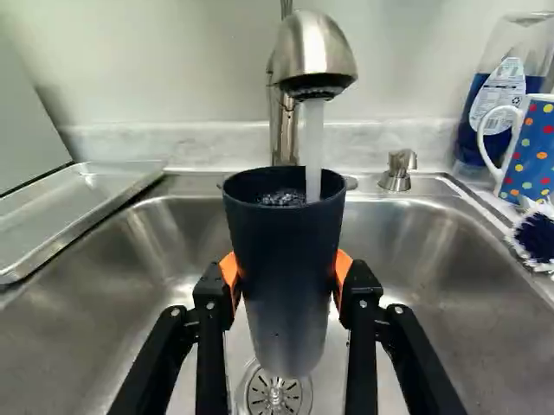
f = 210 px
Question: What's the range from the camera to the drain at column 277, row 396 (cm)?
Answer: That's 30.6 cm.

Question: What's the range from the camera to the faucet at column 316, row 52 (cm)?
Answer: That's 11.6 cm.

Question: What's the range from the camera to the tray at column 65, row 212 (cm)?
Answer: That's 34.0 cm.

